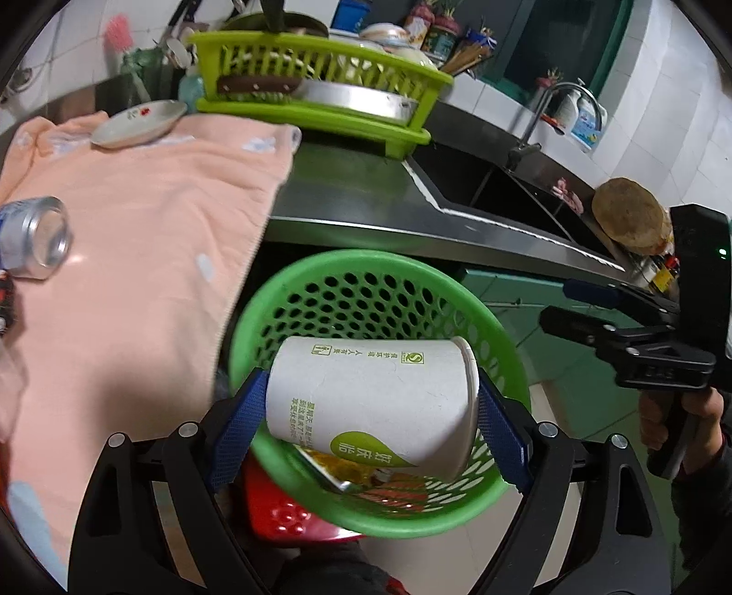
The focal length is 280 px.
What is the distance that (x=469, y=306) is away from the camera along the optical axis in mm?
301

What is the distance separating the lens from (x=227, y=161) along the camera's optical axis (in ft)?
0.85

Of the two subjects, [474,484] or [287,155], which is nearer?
[474,484]

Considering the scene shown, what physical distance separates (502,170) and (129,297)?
35.34 inches

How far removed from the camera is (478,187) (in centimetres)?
81.0

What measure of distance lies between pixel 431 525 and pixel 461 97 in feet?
2.93

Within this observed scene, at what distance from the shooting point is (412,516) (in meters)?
0.15

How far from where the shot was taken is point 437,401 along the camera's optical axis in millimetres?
99

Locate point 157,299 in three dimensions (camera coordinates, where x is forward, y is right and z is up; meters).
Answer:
(0.150, -0.141, -0.002)

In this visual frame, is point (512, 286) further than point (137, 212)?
Yes

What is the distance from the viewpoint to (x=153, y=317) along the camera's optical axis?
141 millimetres

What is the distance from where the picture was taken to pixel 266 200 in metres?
0.25

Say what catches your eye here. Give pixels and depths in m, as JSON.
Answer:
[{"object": "steel counter", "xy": [366, 202], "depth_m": 0.318}, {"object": "green perforated basket", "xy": [330, 270], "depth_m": 0.280}, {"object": "white paper cup", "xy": [373, 403], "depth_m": 0.102}, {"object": "red stool", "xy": [284, 513], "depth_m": 0.292}]

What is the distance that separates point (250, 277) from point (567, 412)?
152.0 cm

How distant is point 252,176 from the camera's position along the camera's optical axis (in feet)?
0.84

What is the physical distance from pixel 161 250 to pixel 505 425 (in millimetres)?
238

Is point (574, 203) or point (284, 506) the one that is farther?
point (574, 203)

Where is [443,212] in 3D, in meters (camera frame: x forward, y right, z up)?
(0.363, 0.101, 0.114)
